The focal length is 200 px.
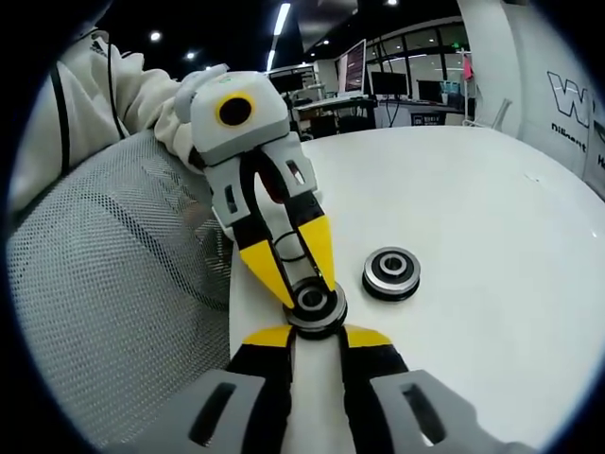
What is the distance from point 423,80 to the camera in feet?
7.103

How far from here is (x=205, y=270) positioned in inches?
8.12

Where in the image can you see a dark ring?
(389, 294)

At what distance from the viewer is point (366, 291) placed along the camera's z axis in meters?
0.140

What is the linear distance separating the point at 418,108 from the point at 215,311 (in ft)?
7.515

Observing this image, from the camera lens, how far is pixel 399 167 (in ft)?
1.012

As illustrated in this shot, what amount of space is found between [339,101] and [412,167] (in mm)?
484

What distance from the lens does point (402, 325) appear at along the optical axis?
0.116 m

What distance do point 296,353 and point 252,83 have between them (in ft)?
0.601

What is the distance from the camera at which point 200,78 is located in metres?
0.105

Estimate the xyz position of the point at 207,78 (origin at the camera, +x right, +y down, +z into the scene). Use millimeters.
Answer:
(-82, -122, 107)

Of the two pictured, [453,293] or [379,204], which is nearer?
[453,293]

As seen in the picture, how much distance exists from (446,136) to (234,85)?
618 mm

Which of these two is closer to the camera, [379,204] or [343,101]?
[379,204]

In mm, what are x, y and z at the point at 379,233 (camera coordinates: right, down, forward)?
(68, 0, 192)

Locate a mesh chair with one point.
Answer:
(113, 312)

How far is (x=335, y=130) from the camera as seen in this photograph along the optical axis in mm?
3319

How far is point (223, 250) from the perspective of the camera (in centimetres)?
25.4
